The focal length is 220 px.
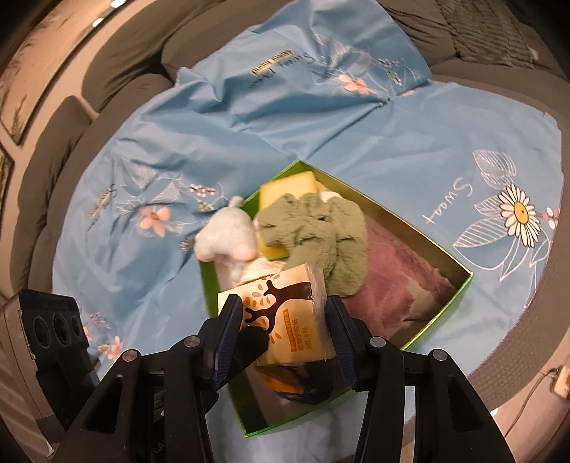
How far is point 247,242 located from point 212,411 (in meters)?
0.231

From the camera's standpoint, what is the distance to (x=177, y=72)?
1.347 feet

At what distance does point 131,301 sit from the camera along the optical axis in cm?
51.1

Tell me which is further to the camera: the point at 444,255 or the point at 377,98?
the point at 377,98

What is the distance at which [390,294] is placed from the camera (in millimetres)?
166

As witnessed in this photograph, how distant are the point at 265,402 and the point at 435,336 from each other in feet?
0.545

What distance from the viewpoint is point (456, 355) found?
0.127 m

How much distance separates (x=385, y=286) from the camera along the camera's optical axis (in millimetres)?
171

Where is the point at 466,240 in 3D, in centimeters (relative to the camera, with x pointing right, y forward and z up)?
(18.9, 16.9, 0.3)

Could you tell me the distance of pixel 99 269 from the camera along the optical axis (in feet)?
1.456

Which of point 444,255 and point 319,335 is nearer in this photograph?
point 319,335

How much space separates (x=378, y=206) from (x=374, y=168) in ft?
0.516

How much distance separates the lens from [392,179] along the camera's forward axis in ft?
0.900

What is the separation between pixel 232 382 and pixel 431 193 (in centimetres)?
30.0

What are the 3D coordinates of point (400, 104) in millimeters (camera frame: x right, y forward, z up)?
(262, 368, 312)

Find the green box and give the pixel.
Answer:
(459, 285)

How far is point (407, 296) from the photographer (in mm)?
161

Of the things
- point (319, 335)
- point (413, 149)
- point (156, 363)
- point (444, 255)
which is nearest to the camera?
point (156, 363)
